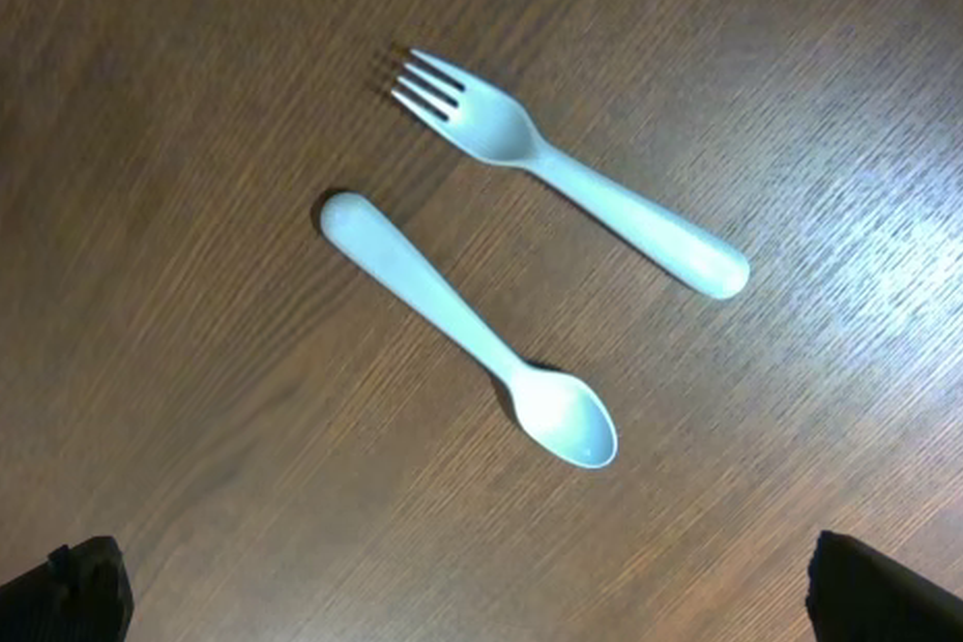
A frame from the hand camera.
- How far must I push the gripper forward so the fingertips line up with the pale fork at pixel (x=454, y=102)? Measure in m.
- 0.190 meters
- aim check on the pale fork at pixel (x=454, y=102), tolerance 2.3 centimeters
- no
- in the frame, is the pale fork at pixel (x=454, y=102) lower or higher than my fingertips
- higher
